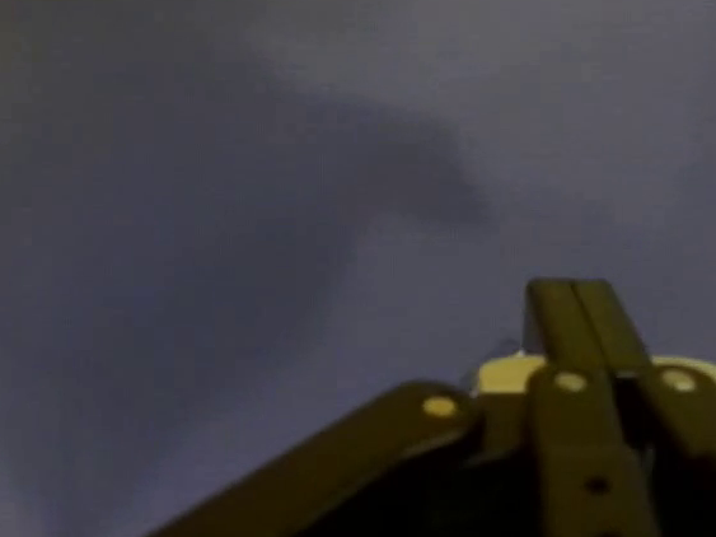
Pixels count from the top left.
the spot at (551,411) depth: 120mm
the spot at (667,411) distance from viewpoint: 120mm
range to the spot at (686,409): 119mm
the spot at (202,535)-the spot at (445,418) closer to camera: the spot at (202,535)
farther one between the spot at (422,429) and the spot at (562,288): the spot at (562,288)
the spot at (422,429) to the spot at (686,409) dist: 35mm
